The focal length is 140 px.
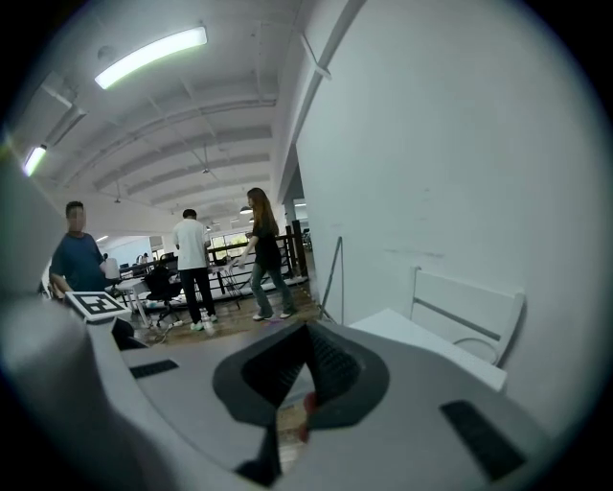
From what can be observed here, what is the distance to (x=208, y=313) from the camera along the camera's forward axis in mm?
1641

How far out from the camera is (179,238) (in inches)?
57.53

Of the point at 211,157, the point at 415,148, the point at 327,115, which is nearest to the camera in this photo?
the point at 415,148

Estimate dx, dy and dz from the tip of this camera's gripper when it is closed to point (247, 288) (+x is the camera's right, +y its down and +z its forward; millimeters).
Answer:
(-1120, 700, 2432)

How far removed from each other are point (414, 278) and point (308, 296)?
1847 millimetres

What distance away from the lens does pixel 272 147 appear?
115.30 inches

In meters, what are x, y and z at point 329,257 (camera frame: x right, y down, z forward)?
(0.171, 0.079, 1.171)

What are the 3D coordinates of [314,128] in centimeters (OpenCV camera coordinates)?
(5.1, -92.5, 94.3)

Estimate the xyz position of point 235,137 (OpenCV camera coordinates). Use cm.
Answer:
(-157.1, -237.6, 248.8)

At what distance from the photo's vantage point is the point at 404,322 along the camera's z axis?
378 mm

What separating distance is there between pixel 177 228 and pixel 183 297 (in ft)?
4.954

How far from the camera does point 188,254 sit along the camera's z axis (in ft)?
4.897

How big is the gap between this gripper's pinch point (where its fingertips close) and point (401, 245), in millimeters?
509

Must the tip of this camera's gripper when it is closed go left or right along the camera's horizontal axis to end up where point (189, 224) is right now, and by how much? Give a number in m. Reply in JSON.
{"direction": "left", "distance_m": 1.488}

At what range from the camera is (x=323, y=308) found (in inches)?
40.51

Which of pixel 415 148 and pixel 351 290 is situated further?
pixel 351 290

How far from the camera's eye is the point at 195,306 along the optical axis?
1499mm

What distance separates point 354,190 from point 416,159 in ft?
1.157

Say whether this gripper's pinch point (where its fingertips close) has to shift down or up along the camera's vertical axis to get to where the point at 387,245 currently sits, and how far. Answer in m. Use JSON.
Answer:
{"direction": "up", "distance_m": 0.064}

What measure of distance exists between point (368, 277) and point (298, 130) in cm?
149.0

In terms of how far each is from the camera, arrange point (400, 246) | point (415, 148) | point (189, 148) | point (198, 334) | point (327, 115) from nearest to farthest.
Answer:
point (415, 148)
point (400, 246)
point (327, 115)
point (198, 334)
point (189, 148)

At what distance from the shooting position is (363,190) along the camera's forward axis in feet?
2.035

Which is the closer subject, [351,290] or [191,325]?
[351,290]

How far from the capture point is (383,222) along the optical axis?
1.777 feet

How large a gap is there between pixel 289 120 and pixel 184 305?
3356 millimetres

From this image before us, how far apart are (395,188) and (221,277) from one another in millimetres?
2762
